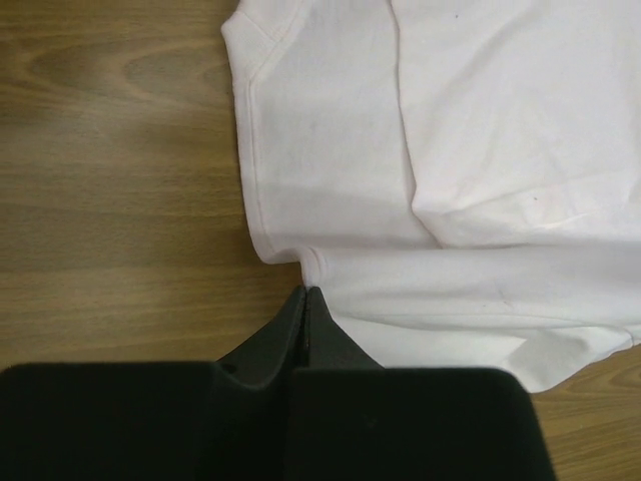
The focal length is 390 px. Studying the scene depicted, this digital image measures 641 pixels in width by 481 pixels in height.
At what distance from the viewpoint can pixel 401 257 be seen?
0.198 meters

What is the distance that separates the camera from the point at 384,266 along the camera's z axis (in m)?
0.192

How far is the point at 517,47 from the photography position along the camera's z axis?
22.2cm

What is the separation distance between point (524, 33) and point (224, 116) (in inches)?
6.92

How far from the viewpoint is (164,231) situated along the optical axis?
19.3cm

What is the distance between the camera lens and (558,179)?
246 mm

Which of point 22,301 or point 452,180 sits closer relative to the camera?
point 22,301

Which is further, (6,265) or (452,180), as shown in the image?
(452,180)

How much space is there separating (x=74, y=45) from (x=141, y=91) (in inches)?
1.18

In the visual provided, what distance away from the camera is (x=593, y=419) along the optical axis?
0.331 meters

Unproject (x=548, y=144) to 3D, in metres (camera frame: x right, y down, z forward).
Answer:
(0.140, -0.062, 0.241)

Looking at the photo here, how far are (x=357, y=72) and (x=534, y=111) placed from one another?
0.116 metres

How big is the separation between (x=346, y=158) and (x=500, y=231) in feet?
0.344

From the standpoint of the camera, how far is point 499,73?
0.222 metres

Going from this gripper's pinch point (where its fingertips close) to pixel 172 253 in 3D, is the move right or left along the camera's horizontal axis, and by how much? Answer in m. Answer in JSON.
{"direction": "left", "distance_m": 0.069}

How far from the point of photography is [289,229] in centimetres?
20.6

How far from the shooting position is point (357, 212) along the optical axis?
0.215 metres

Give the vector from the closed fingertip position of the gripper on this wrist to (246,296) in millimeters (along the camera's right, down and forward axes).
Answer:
(-35, 9, 65)

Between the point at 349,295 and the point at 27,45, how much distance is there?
6.74 inches

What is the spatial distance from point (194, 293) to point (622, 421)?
384 millimetres

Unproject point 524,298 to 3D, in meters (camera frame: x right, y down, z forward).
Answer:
(0.113, 0.030, 0.219)

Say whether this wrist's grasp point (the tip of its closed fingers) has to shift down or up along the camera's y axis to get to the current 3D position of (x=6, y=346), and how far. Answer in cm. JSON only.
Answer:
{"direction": "down", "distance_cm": 2.9}

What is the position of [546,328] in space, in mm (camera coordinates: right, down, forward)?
(132, 49, 231)

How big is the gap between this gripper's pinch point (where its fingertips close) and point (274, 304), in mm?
75
